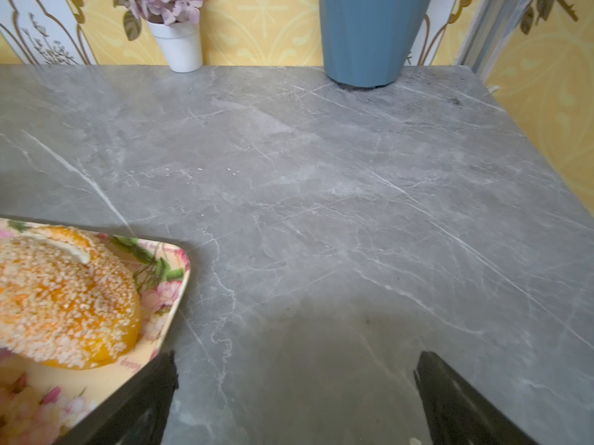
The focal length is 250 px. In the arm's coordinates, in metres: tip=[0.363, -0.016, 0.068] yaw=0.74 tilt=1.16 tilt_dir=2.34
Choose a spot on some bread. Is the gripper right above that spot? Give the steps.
Bread: pixel (41, 289)
Going straight down, the gripper lands at: (299, 393)
Error right in the picture ≈ -0.133 m
Error up in the picture ≈ 0.036 m
Picture right, in the arm's axes = (cos(yaw), sin(yaw)) = (cos(0.74), sin(0.74)) = (0.738, 0.674)
Picture up, in the arm's axes = (-sin(yaw), cos(yaw)) = (-0.674, 0.738)
Move = error right × picture right + error up × picture up = -0.133 × (0.738, 0.674) + 0.036 × (-0.674, 0.738) = (-0.122, -0.063) m
Goal = tip + move = (0.363, -0.016) + (-0.122, -0.063) = (0.241, -0.079) m
Distance to move = √((-0.122)² + (-0.063)²) = 0.137 m
Lined up (within 0.02 m)? 0.137 ≥ 0.02, so no
